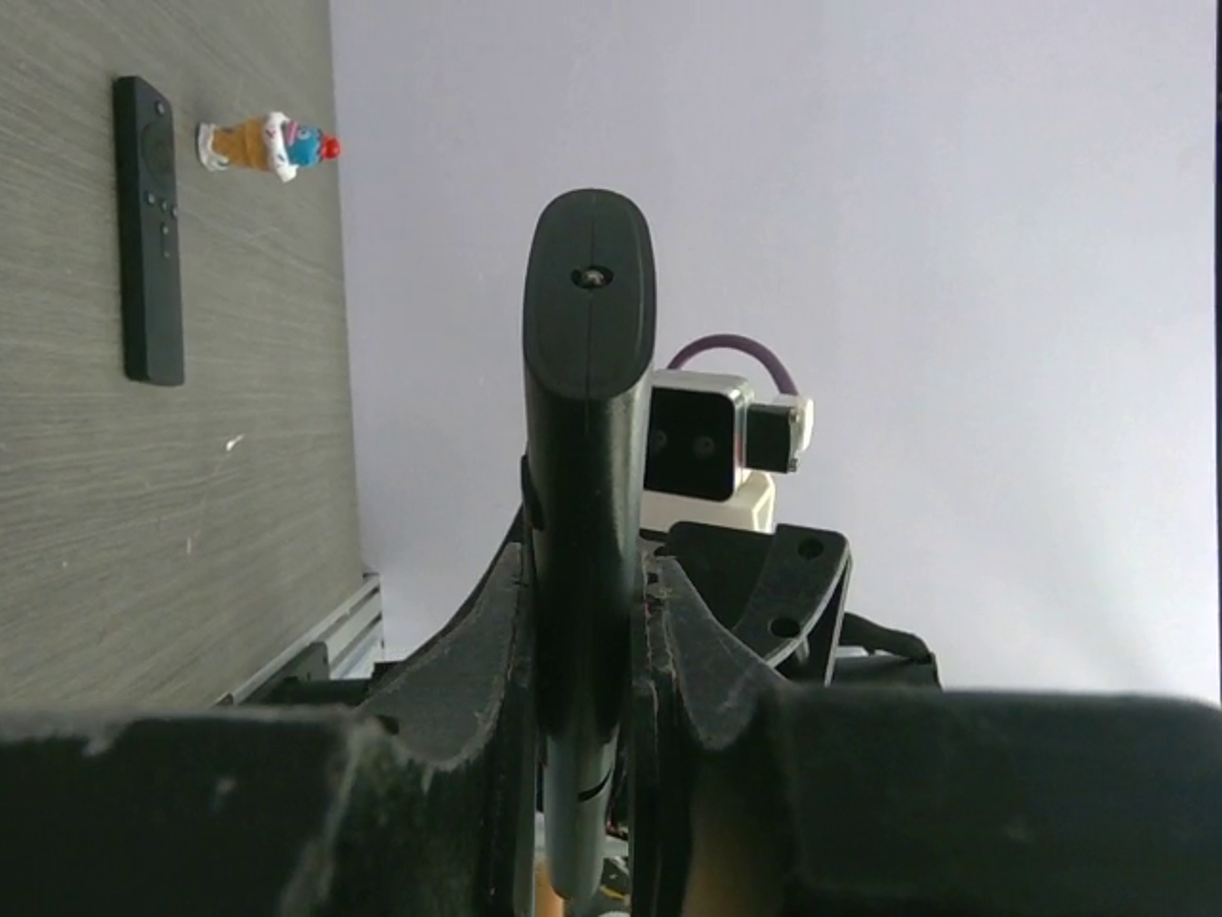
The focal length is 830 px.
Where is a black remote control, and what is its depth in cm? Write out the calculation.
Pixel: (144, 113)
Edge pixels: (141, 80), (155, 383)
Span in pixels = √((155 − 141)² + (383 − 80)²) = 303 px
True span ≈ 15.1 cm
Distance = focal length × true span ÷ span in pixels = 830 × 15.1 ÷ 303 = 41.4 cm
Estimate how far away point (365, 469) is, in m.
0.841
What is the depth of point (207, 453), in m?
0.488
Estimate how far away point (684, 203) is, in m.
0.844
